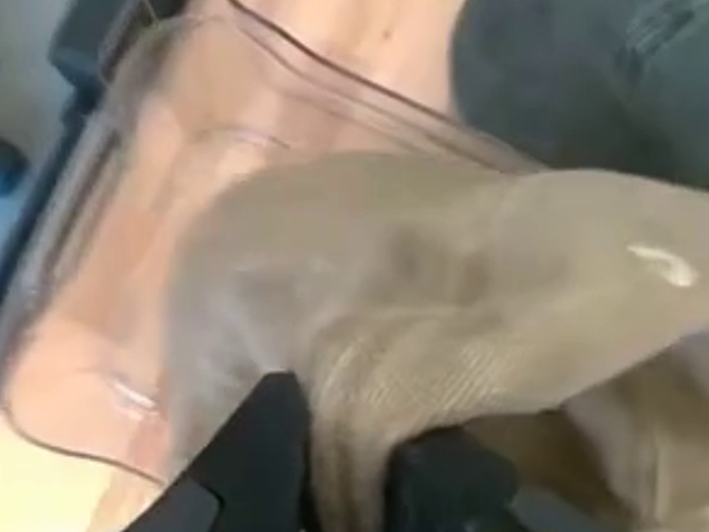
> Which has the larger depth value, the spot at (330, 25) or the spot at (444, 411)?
the spot at (330, 25)
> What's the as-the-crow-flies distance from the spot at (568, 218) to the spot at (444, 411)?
about 5cm
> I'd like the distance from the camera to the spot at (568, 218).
about 13cm
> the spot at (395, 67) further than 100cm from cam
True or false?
false
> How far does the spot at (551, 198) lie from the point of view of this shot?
about 14cm
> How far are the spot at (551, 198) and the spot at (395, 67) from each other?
about 29cm
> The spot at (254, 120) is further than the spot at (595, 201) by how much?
about 26cm
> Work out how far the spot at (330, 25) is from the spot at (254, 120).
about 6cm
